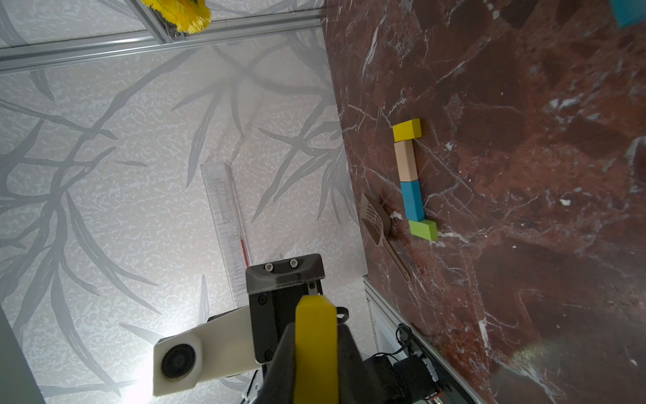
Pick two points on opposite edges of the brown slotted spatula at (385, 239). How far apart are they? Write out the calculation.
Physical span ≈ 19.5 cm
Opposite edges: (362, 194), (408, 281)
Span in pixels = √((408 − 362)² + (281 − 194)²) = 98 px
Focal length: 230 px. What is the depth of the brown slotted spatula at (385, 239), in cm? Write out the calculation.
Distance = focal length × physical span / span in pixels = 230 × 19.5 / 98 = 45.8 cm
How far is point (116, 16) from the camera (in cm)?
48.2
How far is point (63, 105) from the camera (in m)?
0.55
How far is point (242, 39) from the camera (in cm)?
60.7
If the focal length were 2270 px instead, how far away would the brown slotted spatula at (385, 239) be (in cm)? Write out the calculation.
Distance = focal length × physical span / span in pixels = 2270 × 19.5 / 98 = 451.7 cm
